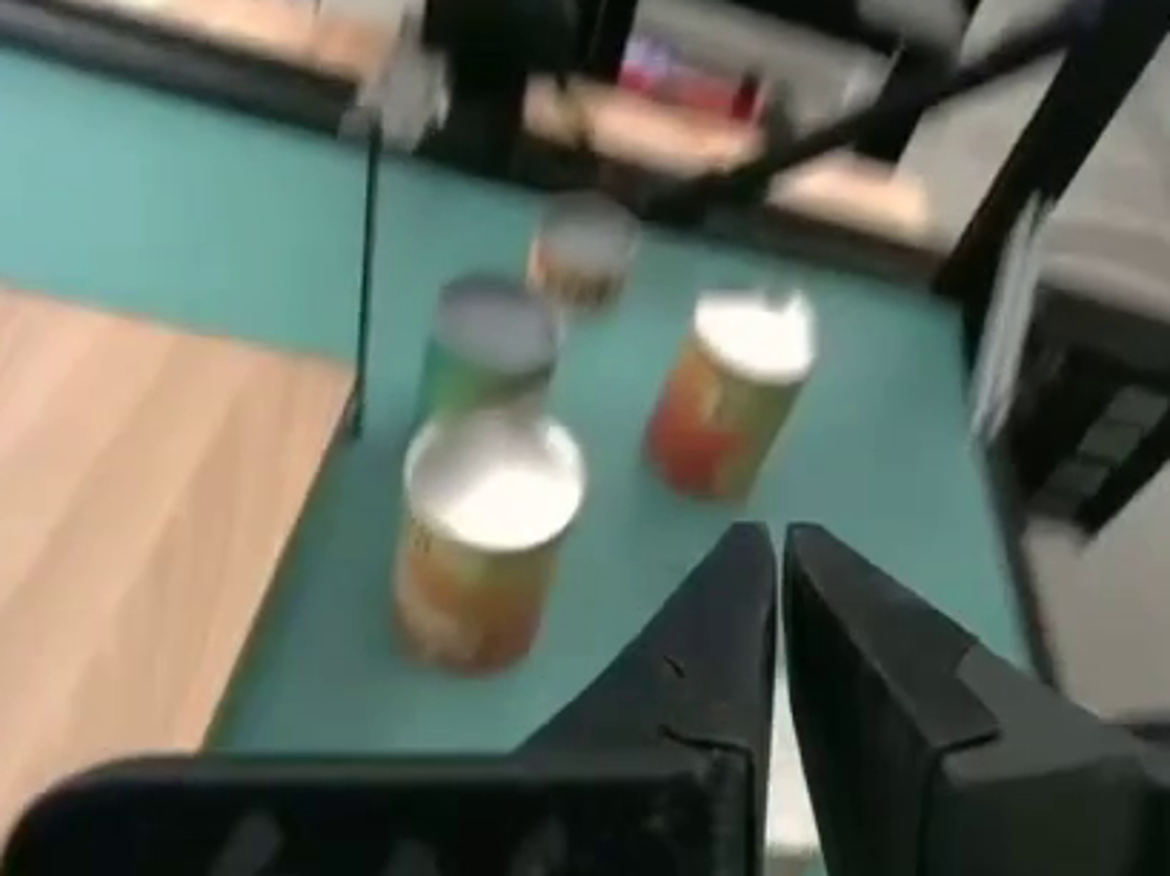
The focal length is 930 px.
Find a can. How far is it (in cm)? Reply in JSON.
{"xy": [493, 476], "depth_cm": 34.8}
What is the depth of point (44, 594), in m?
0.32
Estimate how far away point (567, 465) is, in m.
0.36
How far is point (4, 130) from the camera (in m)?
0.53
